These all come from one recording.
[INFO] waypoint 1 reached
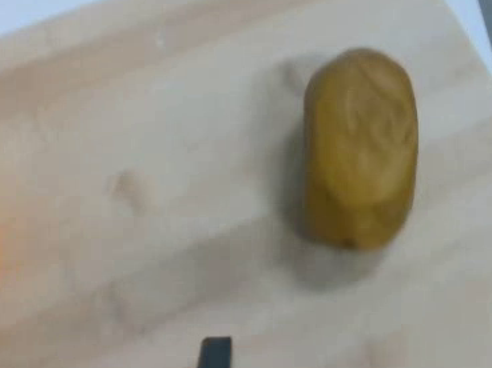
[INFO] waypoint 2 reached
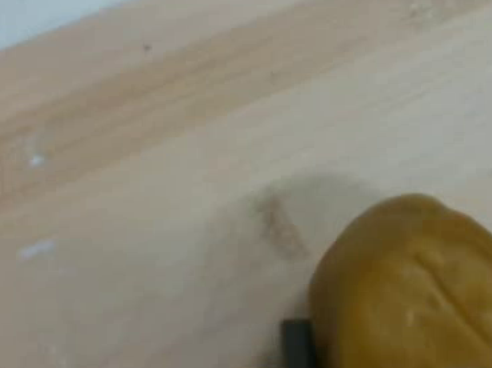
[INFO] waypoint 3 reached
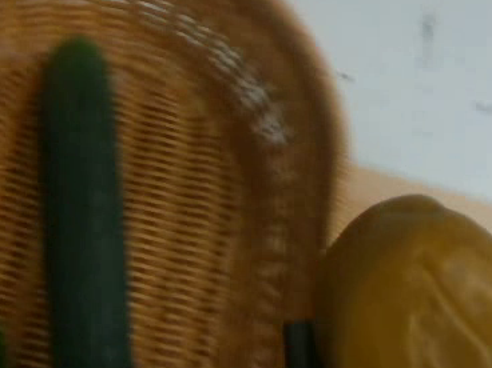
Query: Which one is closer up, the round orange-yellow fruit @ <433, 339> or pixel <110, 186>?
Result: The round orange-yellow fruit @ <433, 339>, by the look of it.
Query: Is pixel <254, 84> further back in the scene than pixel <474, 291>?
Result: yep
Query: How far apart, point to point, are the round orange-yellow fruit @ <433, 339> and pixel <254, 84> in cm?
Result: Roughly 29 cm in a straight line.
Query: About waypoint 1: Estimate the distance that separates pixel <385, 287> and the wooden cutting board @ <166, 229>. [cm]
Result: Approximately 10 cm.
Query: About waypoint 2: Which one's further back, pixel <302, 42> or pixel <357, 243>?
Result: The farther one is pixel <302, 42>.
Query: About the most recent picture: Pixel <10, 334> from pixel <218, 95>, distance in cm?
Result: It comes to 16 cm.
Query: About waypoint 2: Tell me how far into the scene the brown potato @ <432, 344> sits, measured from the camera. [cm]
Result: The brown potato @ <432, 344> sits about 14 cm away.
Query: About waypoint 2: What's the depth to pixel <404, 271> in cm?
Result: Somewhere near 15 cm.
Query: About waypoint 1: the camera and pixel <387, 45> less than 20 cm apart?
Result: nope
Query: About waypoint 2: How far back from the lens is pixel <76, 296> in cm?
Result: It's 22 cm away.
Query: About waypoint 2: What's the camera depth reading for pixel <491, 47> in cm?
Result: Close to 24 cm.
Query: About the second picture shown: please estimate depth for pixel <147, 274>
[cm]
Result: Its depth is about 22 cm.
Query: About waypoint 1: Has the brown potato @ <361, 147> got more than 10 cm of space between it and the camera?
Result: yep
